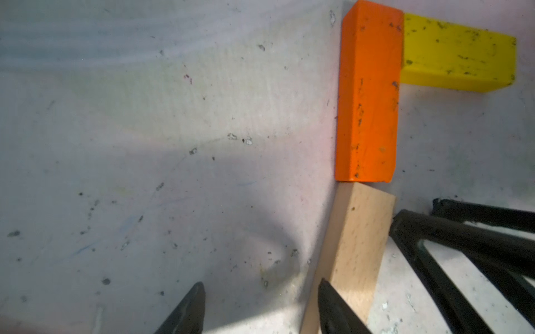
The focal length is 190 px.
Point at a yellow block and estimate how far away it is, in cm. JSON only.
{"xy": [454, 56], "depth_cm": 10.7}
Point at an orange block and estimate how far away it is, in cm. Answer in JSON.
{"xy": [372, 24], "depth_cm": 9.5}
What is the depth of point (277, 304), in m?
0.101
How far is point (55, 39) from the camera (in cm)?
7.7
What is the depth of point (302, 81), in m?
0.100
